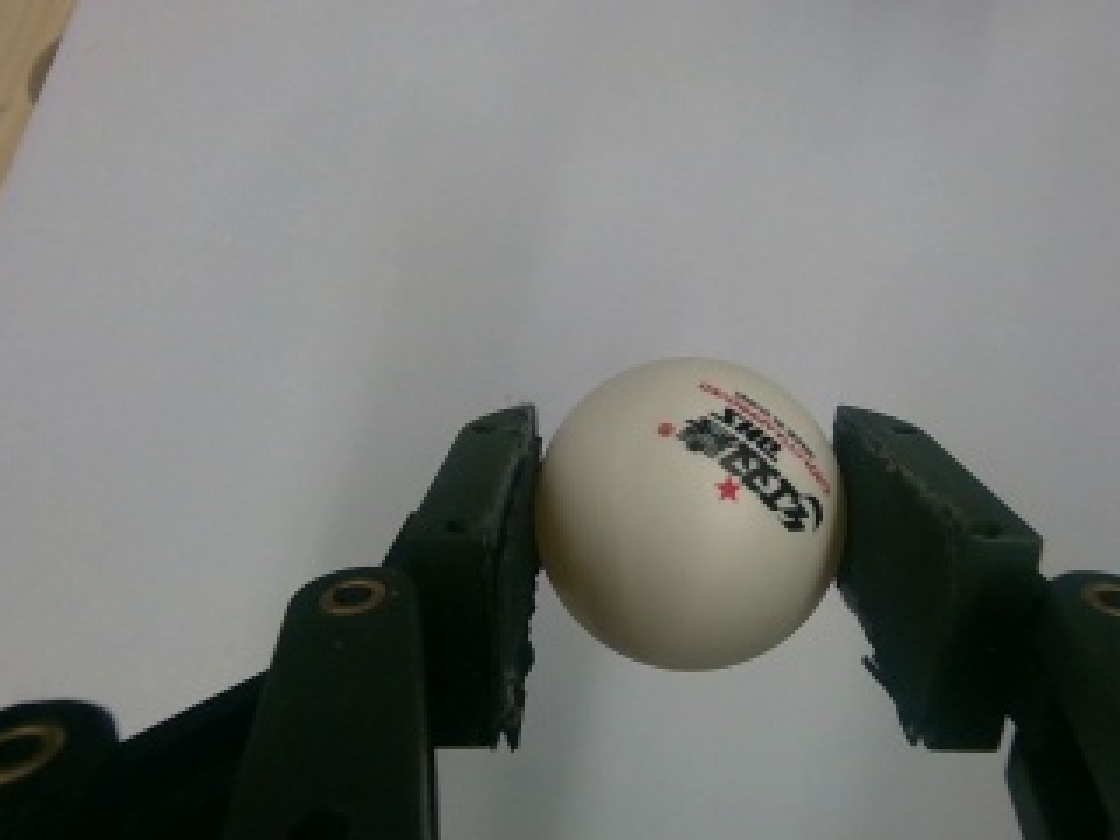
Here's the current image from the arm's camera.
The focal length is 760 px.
Looking at the ball at (x=691, y=512), how wide is it? Tell me briefly.
=> Side to side, the width of the ball at (x=691, y=512) is about 1.3 in.
How far away does the ball at (x=691, y=512) sit from the point where this was shot? Tell me briefly.
=> In camera coordinates, the ball at (x=691, y=512) has a depth of 2.8 in.
